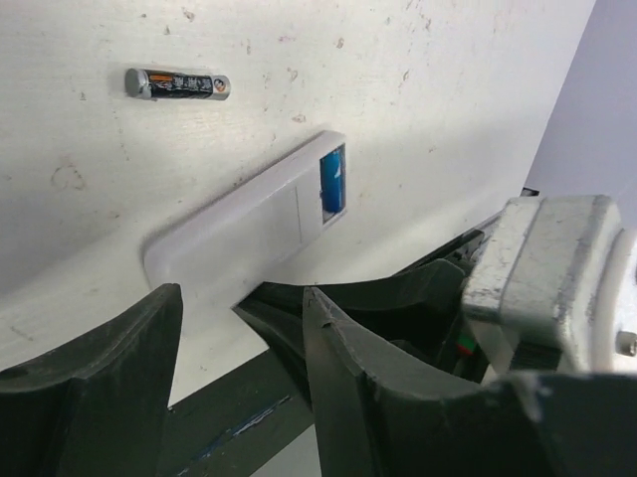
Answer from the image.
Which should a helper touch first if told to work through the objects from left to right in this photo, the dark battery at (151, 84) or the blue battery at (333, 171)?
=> the dark battery
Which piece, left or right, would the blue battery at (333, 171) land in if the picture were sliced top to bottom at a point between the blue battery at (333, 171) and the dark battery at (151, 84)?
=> right
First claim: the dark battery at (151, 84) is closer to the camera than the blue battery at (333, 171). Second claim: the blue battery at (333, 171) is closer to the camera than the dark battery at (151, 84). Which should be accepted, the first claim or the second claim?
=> the first claim
